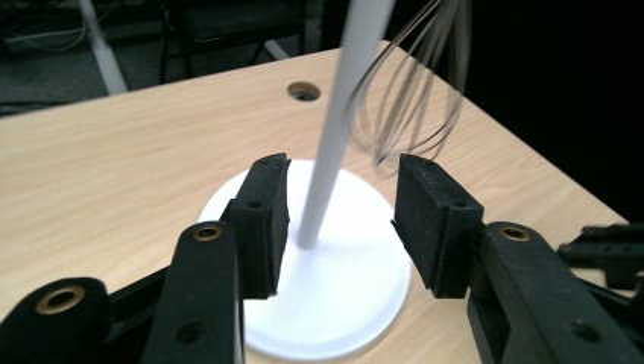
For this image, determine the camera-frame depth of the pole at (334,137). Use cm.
The pole at (334,137) is at a depth of 21.3 cm.

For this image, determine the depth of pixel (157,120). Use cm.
Pixel (157,120) is at a depth of 40.2 cm.

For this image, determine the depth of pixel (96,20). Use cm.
Pixel (96,20) is at a depth of 133.5 cm.

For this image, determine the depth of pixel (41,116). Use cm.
Pixel (41,116) is at a depth of 37.6 cm.

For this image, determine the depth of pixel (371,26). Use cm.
Pixel (371,26) is at a depth of 15.7 cm.

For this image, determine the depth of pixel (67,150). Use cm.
Pixel (67,150) is at a depth of 35.2 cm.

